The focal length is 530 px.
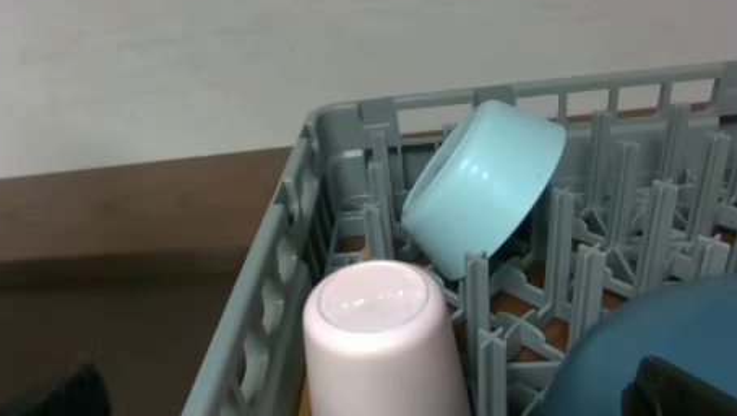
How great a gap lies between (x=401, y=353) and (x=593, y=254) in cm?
10.8

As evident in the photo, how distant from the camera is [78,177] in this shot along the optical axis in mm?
634

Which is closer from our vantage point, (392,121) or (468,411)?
(468,411)

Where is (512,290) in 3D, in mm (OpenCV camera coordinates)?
(94, 54, 345)

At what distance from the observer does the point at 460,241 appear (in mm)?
293

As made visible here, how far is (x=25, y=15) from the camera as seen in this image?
56.6 centimetres

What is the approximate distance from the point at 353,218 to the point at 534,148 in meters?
0.19

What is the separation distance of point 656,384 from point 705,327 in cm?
11.5

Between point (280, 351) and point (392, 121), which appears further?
point (392, 121)

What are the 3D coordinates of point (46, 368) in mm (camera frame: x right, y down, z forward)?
(-219, 109, 350)

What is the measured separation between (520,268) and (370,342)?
195 mm

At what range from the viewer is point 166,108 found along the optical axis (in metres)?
0.61

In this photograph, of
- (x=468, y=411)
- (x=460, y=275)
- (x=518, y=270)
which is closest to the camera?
(x=468, y=411)

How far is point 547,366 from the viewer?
0.28 metres

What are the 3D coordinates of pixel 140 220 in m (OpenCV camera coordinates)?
(-0.227, 0.012, 0.519)

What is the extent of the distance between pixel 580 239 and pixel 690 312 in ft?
0.65

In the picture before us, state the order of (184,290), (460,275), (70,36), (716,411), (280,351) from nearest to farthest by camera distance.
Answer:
(716,411) → (280,351) → (460,275) → (184,290) → (70,36)

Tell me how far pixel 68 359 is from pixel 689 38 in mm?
642

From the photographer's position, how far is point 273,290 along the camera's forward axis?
0.28 meters

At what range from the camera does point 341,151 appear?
17.62 inches

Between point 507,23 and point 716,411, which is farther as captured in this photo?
point 507,23

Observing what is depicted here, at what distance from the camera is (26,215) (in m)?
0.56

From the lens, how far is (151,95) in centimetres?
60.3
